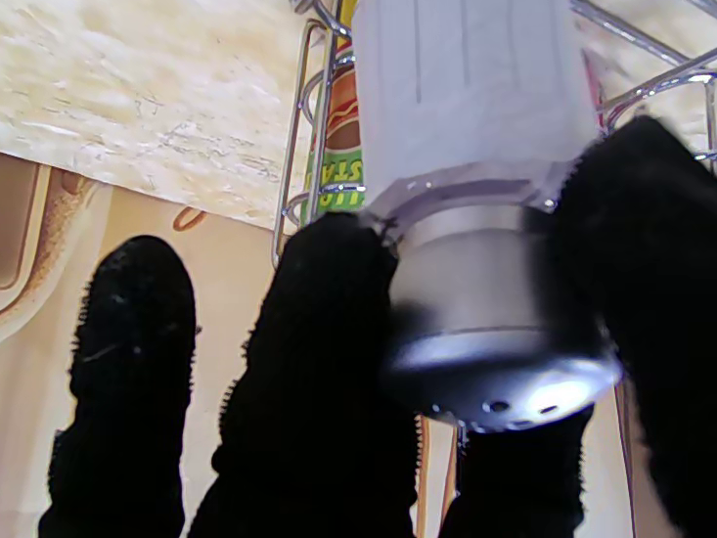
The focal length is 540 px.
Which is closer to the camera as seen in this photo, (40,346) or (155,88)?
(155,88)

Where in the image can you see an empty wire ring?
(712, 97)

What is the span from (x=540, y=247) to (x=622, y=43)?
0.465ft

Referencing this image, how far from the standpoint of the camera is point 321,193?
15.3cm

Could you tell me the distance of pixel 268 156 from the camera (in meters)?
0.315

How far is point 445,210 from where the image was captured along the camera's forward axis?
95 mm

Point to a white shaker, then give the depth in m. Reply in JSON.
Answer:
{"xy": [472, 97], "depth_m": 0.095}

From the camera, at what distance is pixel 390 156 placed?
10.1 centimetres

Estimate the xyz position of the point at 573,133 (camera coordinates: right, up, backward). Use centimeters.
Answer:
(3.7, 2.3, -9.3)

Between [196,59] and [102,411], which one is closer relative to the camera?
[102,411]

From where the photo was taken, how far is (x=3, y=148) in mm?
331

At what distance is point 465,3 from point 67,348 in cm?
31.5

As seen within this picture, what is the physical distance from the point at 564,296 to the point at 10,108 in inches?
12.03

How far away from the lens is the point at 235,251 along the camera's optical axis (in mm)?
426

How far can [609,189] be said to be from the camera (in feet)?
0.237

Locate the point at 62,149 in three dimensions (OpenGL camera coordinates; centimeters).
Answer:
(-18.0, 7.3, -32.7)

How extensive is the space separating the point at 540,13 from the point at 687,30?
0.117 m

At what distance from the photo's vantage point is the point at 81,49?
0.227 m

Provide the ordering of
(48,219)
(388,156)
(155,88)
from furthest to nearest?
(48,219) → (155,88) → (388,156)
